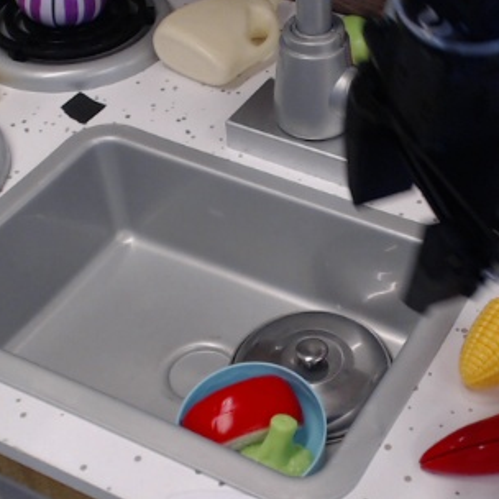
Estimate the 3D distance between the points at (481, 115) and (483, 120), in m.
0.003
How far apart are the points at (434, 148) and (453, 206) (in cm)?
2.3
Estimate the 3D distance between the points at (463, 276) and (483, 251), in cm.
3.7
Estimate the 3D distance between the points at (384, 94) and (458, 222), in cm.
6.2
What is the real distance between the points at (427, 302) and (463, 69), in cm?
8.9
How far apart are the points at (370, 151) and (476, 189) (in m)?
0.070
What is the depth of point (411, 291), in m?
0.353
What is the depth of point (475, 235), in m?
0.315
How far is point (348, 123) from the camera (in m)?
0.361
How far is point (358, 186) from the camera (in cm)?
38.0
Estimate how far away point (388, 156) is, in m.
0.373
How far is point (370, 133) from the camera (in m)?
0.358
